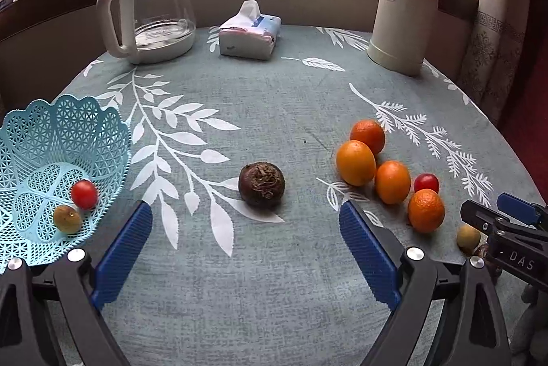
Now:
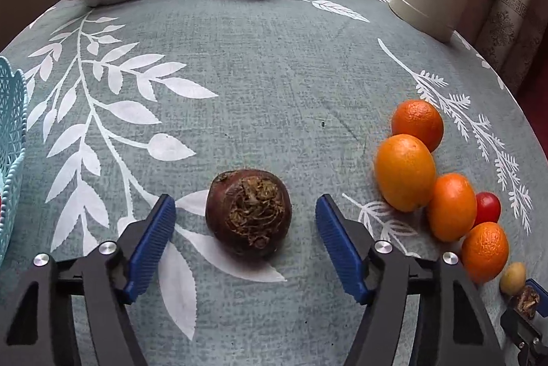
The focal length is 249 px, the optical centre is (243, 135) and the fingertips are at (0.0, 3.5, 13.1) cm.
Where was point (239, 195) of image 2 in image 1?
[256, 172]
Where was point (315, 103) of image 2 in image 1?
[300, 130]
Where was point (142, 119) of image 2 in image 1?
[194, 142]
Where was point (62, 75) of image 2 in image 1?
[129, 114]
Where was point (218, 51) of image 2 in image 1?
[238, 101]
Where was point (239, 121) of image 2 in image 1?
[254, 142]
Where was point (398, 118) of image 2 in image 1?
[352, 133]
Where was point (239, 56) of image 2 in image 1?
[252, 104]
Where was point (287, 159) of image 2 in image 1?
[283, 160]
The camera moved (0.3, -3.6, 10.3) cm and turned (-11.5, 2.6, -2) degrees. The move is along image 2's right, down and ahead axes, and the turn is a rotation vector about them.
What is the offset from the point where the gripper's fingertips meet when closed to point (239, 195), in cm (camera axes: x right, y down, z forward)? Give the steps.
Same point in image 1: (256, 172)
Lens distortion: small
Without the rotation = (256, 172) rotated by (11.5, -2.6, 2) degrees = (244, 122)
Parallax in y = 122 - 195 = -73 px
Pixels from centre = 122 - 135 = -13 px
Depth = (focal length * move down - pixels from centre * move ahead) / parallax = (249 * (-3.6) - (-13) * 10.3) / (-73) = (-896.4 - (-133.9)) / (-73) = -762.5 / (-73) = 10.4 cm
Right of the camera = (x - centre x) * depth / focal length = (239 - 243) * 10.4 / 249 = -0.2 cm
Down from the camera = (y - centre y) * depth / focal length = (195 - 135) * 10.4 / 249 = 2.5 cm
Offset = (right, down, depth) - fingertips = (-0.2, 2.5, 10.4) - (0.0, 3.5, 13.1) = (-0.2, -1.0, -2.7) cm
Between the fingers? maybe
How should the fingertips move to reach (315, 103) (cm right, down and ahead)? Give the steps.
Same point in image 1: (300, 130)
Lens distortion: small
Without the rotation = (300, 130) rotated by (11.5, -2.6, 2) degrees = (290, 81)
Parallax in x = 290 - 315 = -25 px
Pixels from centre = 290 - 243 = 47 px
Depth = (focal length * move right - pixels from centre * move ahead) / parallax = (249 * 0.3 - 47 * 10.3) / (-25) = (74.7 - 484.1) / (-25) = -409.4 / (-25) = 16.4 cm
Right of the camera ~ 4.9 cm
Down from the camera ~ -2.2 cm
Offset = (right, down, depth) - fingertips = (4.9, -2.2, 16.4) - (0.0, 3.5, 13.1) = (4.9, -5.7, 3.3) cm
Between the fingers? no
